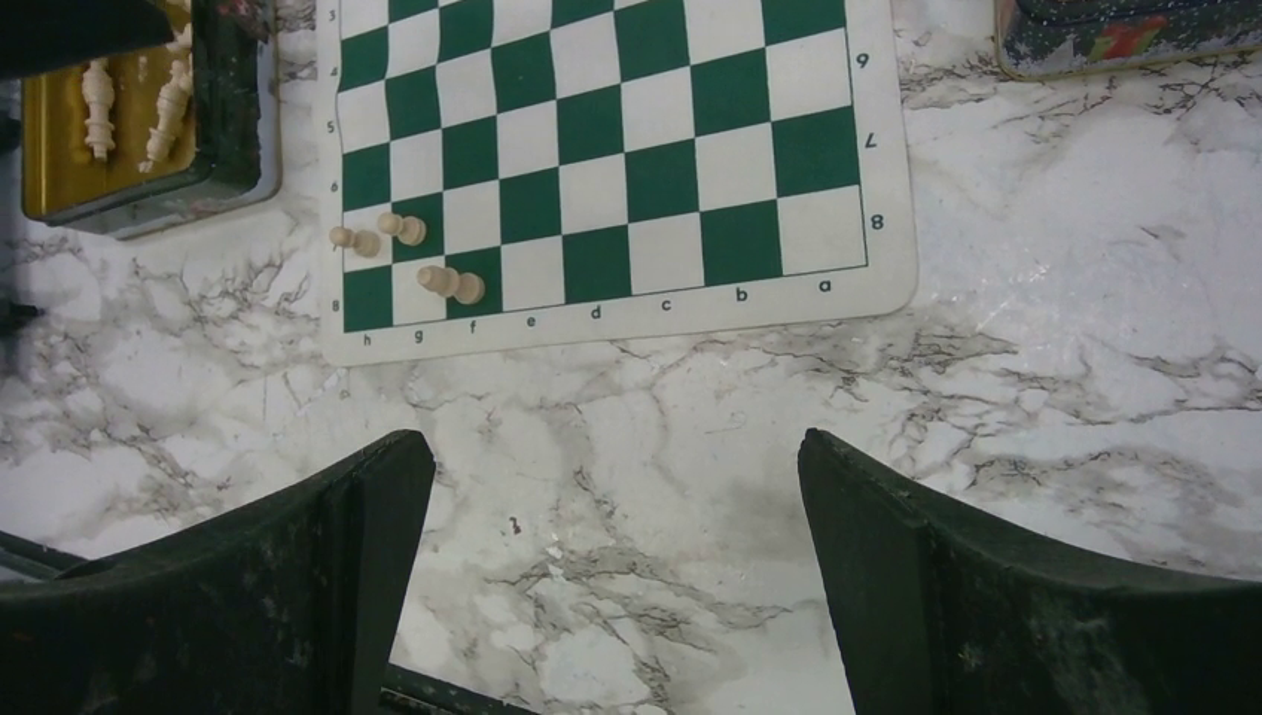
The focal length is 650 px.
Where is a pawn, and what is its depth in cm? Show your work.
Position in the image: (405, 227)
Endpoints: (380, 216), (424, 238)
Span in the image = sqrt((424 - 380)^2 + (238 - 216)^2) = 49 px
True span ≈ 2.6 cm
Depth = focal length * true span / span in the image = 650 * 2.6 / 49 = 34.5 cm
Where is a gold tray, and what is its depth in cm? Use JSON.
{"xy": [67, 179], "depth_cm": 44.7}
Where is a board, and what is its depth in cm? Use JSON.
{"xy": [637, 152], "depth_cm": 32.5}
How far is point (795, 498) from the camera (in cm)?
29.0
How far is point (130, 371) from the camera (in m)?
0.458
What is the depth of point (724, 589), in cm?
30.0
